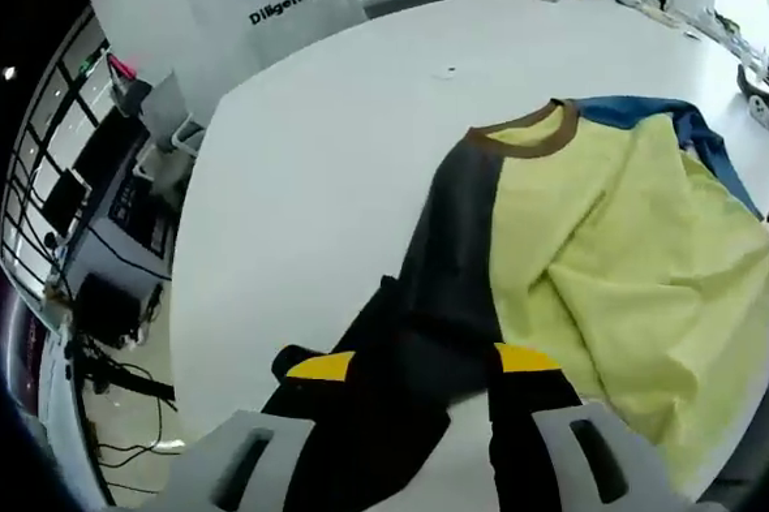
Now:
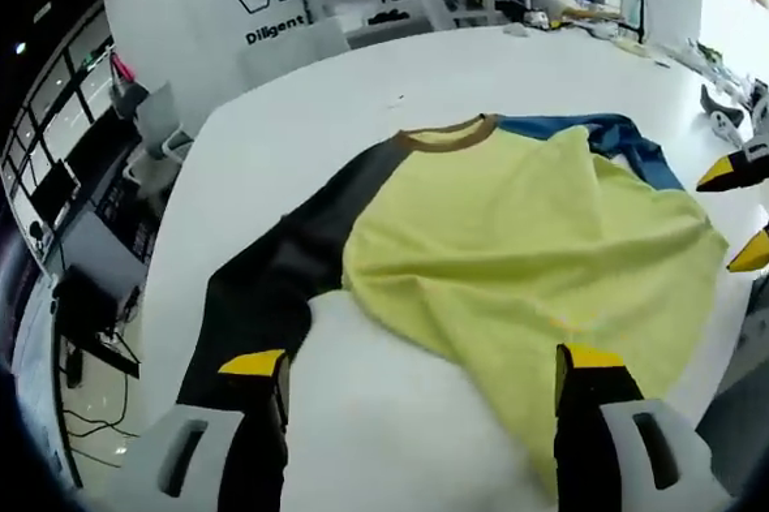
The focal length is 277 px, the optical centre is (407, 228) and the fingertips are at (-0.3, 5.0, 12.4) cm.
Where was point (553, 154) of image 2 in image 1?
[646, 150]
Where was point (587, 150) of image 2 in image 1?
[676, 145]
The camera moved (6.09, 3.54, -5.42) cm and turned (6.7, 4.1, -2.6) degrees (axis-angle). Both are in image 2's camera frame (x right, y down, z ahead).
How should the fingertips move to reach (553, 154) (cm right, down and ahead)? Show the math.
Match in image 1: (646, 150)
Lens distortion: too large to triangulate
Estimated depth ≈ 26.0 cm
Right of the camera ≈ 15.6 cm
Down from the camera ≈ -7.9 cm
From the fingertips = (right, down, depth) − fingertips = (15.6, -7.9, 26.0) − (-0.3, 5.0, 12.4) = (15.9, -12.9, 13.6) cm
Would closing now pinch that exact spot? no
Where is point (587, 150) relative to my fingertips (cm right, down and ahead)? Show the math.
Match in image 1: (676, 145)
Lens distortion: too large to triangulate
Estimated depth ≈ 24.0 cm
Right of the camera ≈ 19.0 cm
Down from the camera ≈ -8.3 cm
From the fingertips = (right, down, depth) − fingertips = (19.0, -8.3, 24.0) − (-0.3, 5.0, 12.4) = (19.3, -13.3, 11.6) cm
Would closing now pinch that exact spot? no
